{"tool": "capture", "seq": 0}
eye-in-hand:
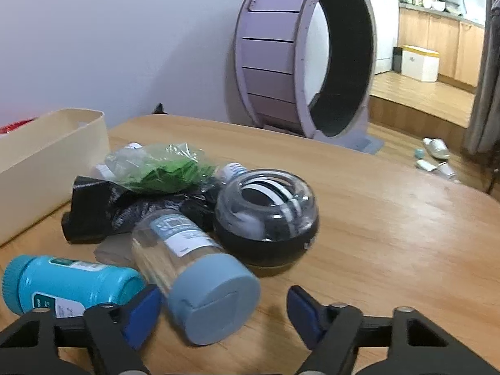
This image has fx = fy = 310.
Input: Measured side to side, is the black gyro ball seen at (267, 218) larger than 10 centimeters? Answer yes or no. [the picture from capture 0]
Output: no
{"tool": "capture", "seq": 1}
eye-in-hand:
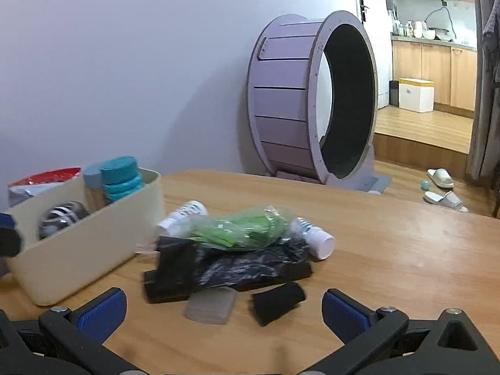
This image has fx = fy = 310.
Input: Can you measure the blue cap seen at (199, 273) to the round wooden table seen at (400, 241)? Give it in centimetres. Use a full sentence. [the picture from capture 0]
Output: The blue cap seen at (199, 273) and the round wooden table seen at (400, 241) are 17.4 centimeters apart.
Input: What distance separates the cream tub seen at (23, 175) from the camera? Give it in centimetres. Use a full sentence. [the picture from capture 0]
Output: Judging by eye, the cream tub seen at (23, 175) is 24.7 centimeters from the camera.
